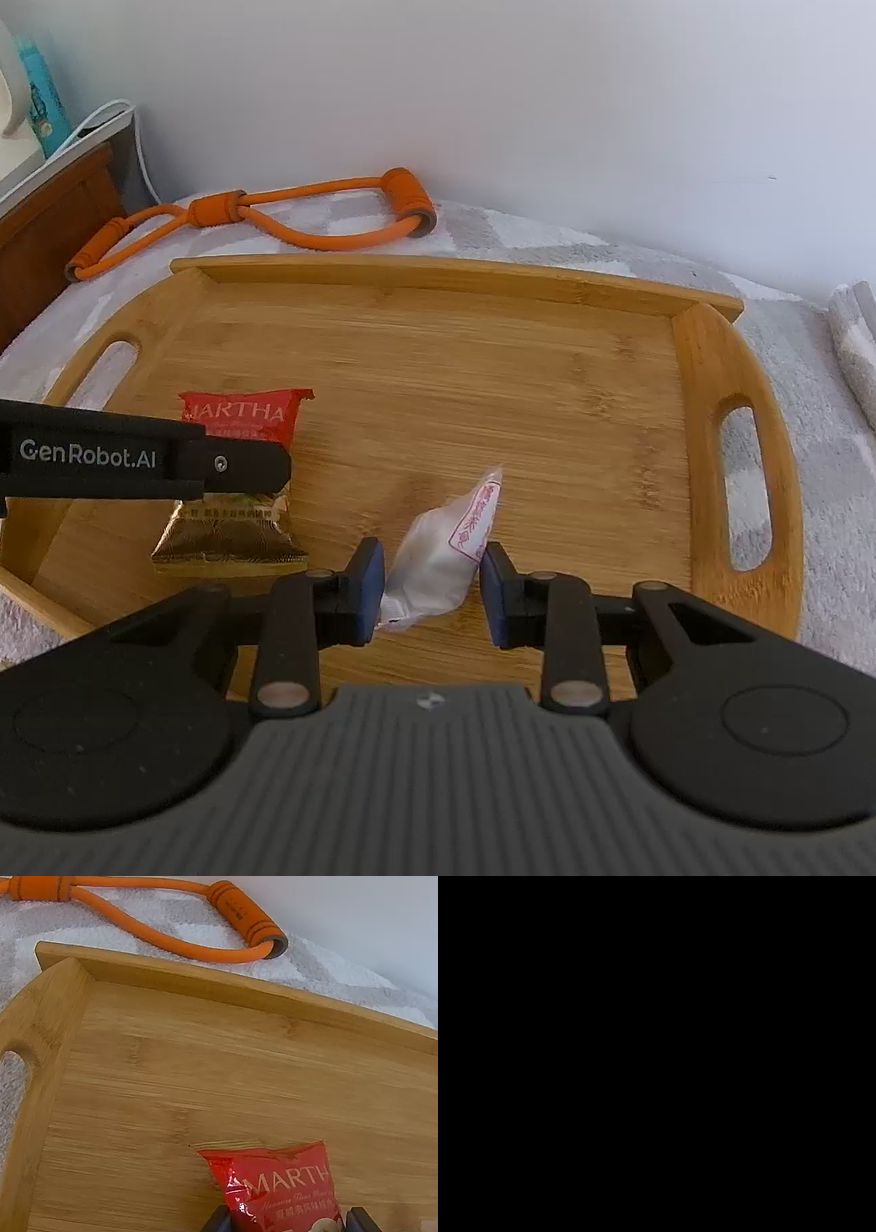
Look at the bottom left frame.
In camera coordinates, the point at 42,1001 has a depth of 20.5 cm.
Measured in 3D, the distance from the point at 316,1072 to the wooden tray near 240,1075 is 4.8 cm.
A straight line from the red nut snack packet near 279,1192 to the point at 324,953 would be 30.5 cm long.
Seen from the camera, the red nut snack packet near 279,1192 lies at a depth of 14.1 cm.
